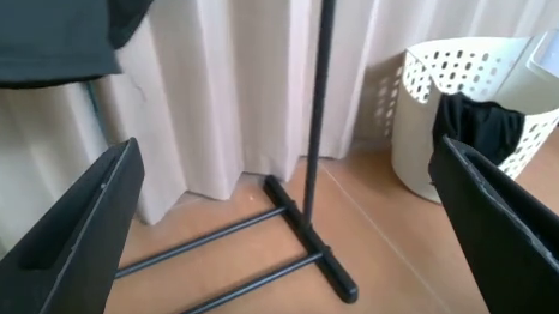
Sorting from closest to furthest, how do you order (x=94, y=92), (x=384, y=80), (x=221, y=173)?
(x=94, y=92)
(x=221, y=173)
(x=384, y=80)

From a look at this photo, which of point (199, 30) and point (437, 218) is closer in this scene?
point (199, 30)

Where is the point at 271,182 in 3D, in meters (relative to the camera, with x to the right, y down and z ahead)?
(-0.024, 0.072, 1.092)

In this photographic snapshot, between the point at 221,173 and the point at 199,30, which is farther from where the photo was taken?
the point at 221,173

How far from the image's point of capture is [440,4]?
105.8cm

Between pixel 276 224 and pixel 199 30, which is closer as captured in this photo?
pixel 199 30

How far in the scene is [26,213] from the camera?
2.531 feet

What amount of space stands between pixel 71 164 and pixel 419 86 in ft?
3.146

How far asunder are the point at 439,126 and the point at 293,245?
436 millimetres

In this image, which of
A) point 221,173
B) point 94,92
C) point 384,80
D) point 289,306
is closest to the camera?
point 94,92

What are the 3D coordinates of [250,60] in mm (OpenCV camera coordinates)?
(-67, -215, 876)

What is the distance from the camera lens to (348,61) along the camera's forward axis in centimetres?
97.2

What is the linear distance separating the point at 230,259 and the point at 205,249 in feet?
0.229

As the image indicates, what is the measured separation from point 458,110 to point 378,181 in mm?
376

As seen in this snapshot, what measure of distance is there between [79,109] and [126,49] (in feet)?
0.458

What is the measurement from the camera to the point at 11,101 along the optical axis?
2.192ft

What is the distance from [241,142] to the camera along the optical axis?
40.75 inches

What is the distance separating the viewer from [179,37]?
29.16 inches

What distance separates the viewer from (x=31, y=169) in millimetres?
754

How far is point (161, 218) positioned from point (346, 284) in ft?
1.642

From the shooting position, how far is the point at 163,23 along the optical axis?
72.8cm

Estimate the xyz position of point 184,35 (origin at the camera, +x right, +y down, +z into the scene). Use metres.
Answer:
(-0.181, -0.230, 0.734)

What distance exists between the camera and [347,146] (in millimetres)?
1150
